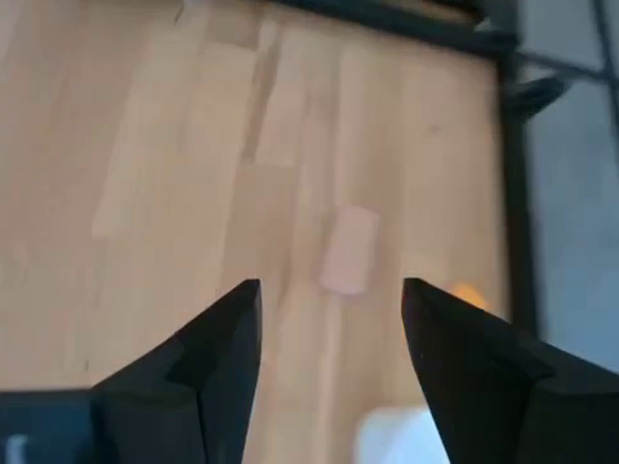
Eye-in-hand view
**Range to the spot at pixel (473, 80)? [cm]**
Along the camera's viewing axis, the spot at pixel (473, 80) is 43.1 centimeters out.

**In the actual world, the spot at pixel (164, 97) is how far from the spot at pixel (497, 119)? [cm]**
The distance separating the spot at pixel (164, 97) and the spot at pixel (497, 119) is roughly 31.8 centimeters.

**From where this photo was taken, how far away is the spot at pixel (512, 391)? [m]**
In camera coordinates, the spot at pixel (512, 391) has a depth of 0.064 meters.

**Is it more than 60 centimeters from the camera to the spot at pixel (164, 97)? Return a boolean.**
False

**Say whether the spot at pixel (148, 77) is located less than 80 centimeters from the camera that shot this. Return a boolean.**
True

